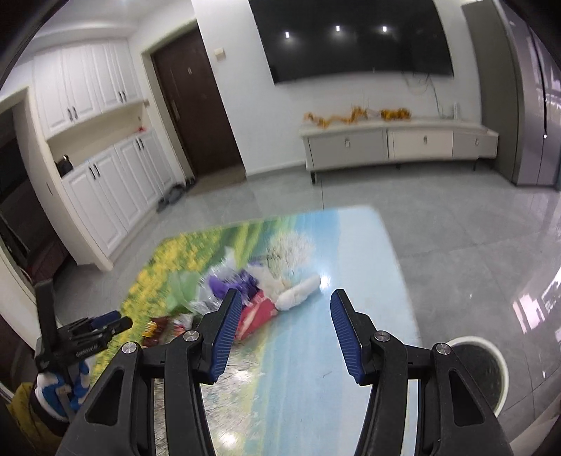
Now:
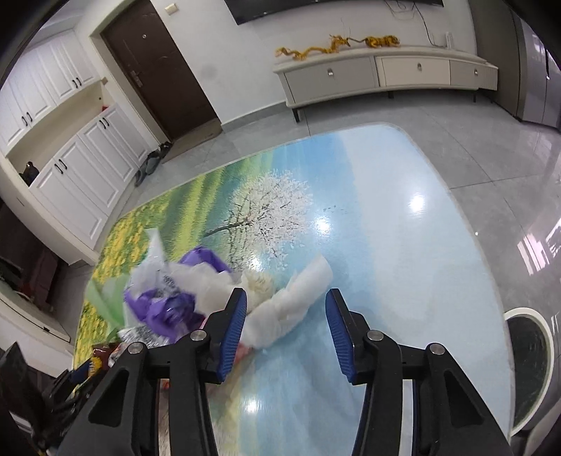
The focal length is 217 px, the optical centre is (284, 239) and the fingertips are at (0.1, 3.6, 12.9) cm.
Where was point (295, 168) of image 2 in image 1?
[308, 231]
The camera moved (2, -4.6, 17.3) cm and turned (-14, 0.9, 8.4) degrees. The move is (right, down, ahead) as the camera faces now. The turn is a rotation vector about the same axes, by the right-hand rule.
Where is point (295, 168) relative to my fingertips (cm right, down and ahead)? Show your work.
Same point in image 1: (308, 231)
Lens distortion: small
Corrected for the turn = (308, 231) rotated by (14, -0.9, -8.4) degrees = (300, 173)
Shift in x = 300 − 295 = 5 px, too small to triangulate
Depth by eye ≈ 23.8 cm
Right of the camera ≈ 1.2 cm
Down from the camera ≈ -8.0 cm
Offset = (right, down, depth) − fingertips = (1.2, -8.0, 23.8) − (0.1, 3.6, 12.9) = (1.1, -11.6, 10.9) cm
Between the fingers? no
